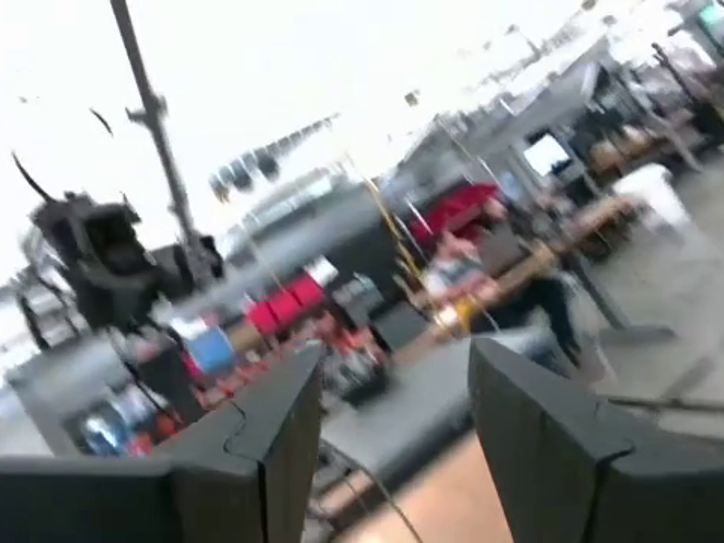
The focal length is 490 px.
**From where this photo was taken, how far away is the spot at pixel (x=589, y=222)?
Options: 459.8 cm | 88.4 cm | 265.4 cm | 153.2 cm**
265.4 cm

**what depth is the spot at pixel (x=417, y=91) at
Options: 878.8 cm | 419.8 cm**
419.8 cm

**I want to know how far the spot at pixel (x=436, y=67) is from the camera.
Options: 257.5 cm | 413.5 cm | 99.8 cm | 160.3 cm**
413.5 cm

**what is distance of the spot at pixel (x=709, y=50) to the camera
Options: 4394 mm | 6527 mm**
4394 mm

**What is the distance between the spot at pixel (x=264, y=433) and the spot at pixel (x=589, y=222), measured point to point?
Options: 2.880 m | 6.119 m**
2.880 m

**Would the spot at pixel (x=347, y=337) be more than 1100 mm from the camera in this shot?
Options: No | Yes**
Yes

